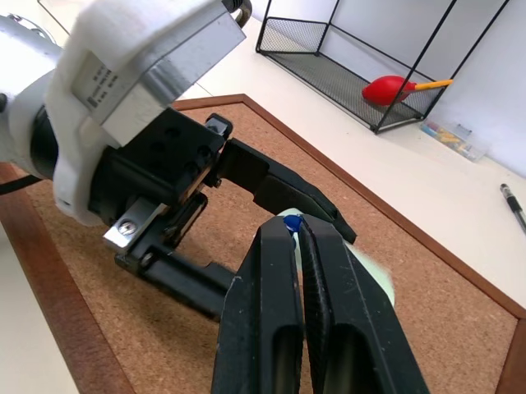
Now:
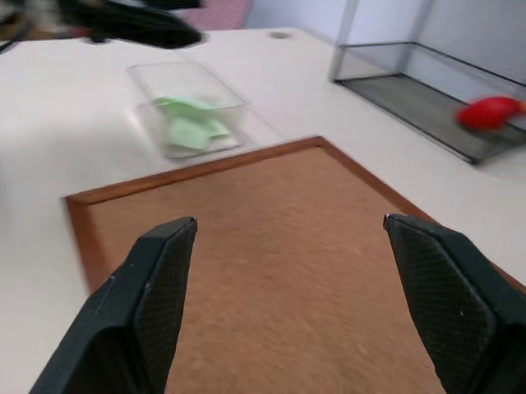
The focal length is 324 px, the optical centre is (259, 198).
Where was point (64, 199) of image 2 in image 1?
out of view
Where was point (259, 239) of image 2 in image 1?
hidden
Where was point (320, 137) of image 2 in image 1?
[243, 94]
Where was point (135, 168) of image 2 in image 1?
hidden
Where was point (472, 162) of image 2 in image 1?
[374, 130]
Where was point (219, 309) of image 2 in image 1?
hidden
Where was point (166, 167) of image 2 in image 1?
hidden
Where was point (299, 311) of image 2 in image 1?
[225, 230]
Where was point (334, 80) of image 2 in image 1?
[259, 50]
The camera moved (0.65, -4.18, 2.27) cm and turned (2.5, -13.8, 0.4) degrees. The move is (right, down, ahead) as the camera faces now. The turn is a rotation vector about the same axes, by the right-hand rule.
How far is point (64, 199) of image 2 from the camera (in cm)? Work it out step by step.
Match in image 1: out of view, so can't triangulate
Depth ~ 27.6 cm
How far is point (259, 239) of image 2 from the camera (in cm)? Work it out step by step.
Match in image 1: hidden, so can't triangulate
Depth ~ 26.1 cm
